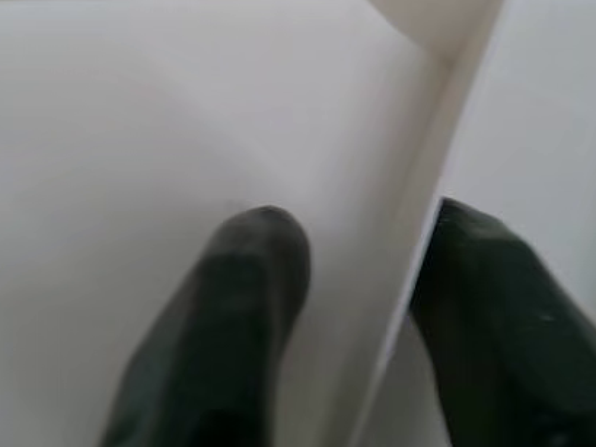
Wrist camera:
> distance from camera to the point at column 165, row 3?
148 mm
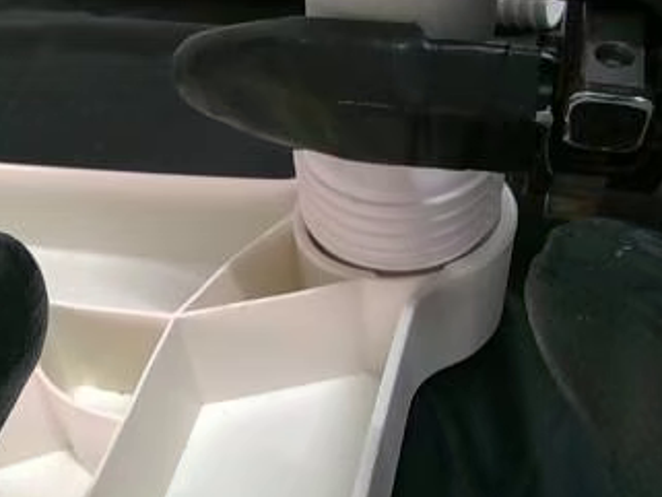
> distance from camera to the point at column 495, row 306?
192 mm
